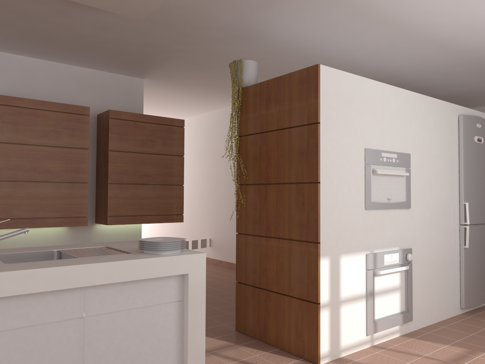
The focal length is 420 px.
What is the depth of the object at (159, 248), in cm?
228.6
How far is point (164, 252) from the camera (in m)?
2.276
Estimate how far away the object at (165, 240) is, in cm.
228.8
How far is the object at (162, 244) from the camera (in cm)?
228.7
